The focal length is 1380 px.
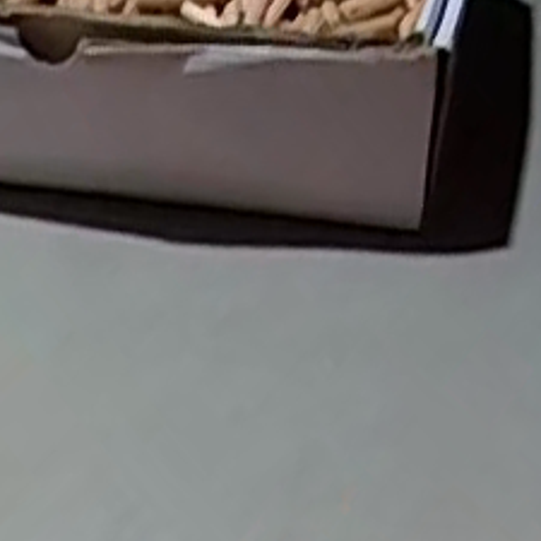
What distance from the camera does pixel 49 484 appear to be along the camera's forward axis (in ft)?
1.22

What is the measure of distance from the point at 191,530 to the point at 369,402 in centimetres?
7.2

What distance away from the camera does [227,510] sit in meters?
0.37

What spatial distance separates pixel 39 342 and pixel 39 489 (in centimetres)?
5.7

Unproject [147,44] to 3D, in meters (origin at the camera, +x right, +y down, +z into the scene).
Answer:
(-0.037, -0.069, 0.422)

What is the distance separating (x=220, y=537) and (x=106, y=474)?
1.45 inches

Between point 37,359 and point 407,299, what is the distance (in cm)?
11.5

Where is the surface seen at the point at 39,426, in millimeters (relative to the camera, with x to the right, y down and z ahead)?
(-65, 44, 387)

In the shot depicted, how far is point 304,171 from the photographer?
0.45 m

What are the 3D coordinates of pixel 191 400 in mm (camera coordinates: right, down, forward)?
(-23, 37, 394)

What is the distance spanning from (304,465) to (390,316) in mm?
66

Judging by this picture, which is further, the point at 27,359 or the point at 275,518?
the point at 27,359

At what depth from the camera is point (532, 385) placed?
1.341ft

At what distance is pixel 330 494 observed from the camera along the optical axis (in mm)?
374

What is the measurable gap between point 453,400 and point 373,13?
0.19 meters

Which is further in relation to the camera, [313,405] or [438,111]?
[438,111]

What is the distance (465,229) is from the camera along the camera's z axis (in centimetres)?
46.4

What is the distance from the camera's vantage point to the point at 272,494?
14.65 inches

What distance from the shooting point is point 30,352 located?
1.342 ft

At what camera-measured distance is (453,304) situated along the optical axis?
0.43 metres
